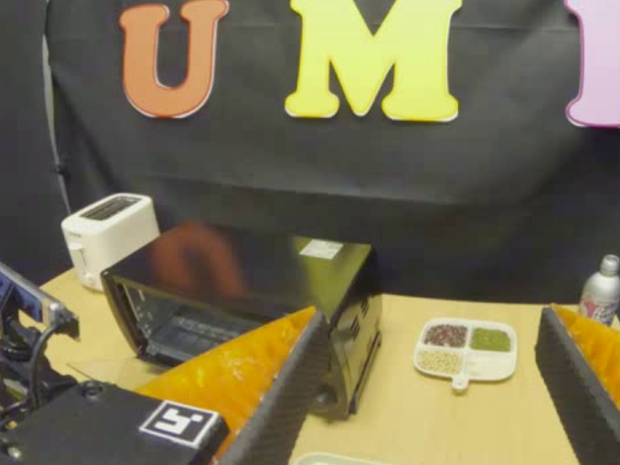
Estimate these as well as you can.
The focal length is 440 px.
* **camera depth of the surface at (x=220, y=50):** 0.818 meters
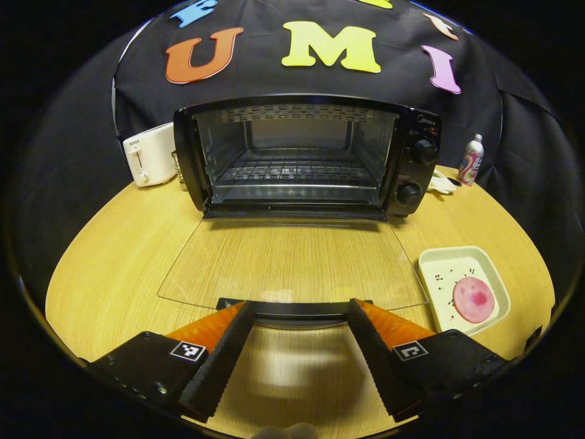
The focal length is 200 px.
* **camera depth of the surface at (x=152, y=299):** 0.162 meters
